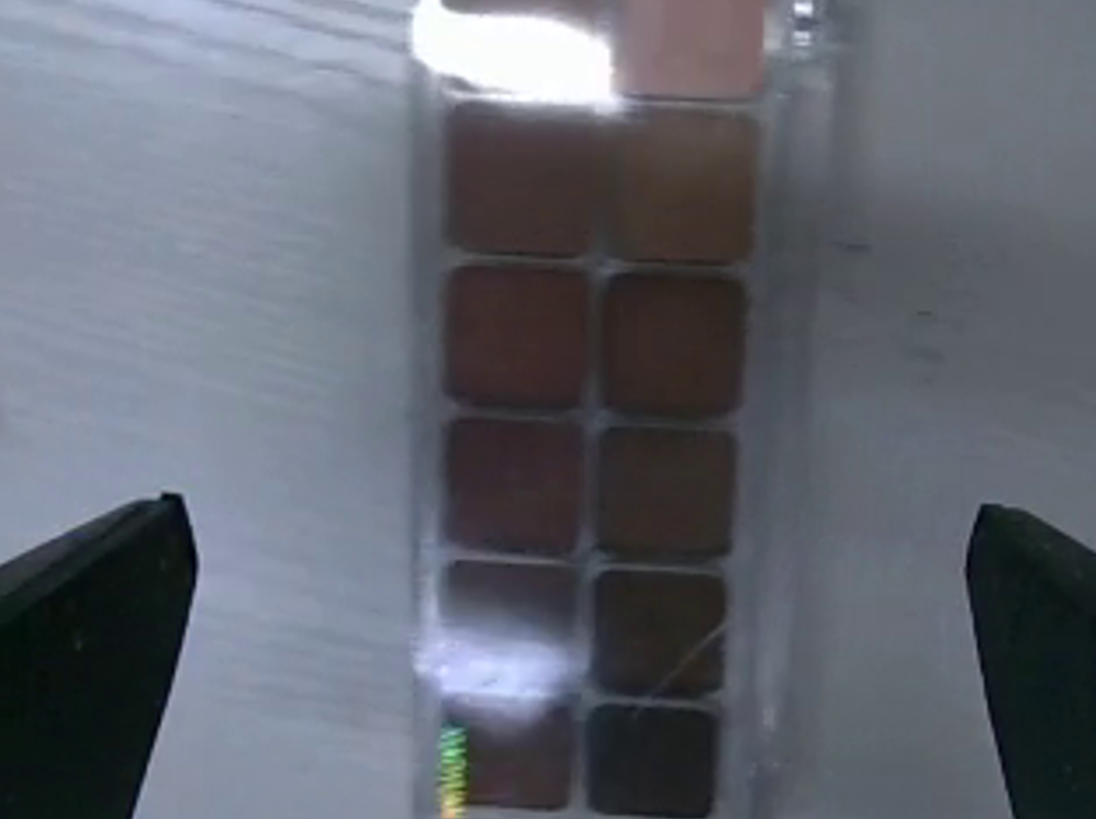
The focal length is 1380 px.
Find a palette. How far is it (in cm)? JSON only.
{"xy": [632, 82], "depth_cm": 17.9}
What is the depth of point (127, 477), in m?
0.199
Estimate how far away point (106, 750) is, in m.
0.127
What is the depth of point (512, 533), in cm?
19.7
